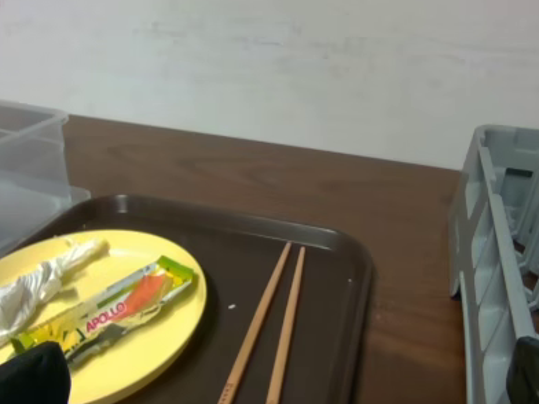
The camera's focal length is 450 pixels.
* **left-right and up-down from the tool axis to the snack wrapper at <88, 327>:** 136 mm left, 132 mm down
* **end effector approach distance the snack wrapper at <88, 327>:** 182 mm
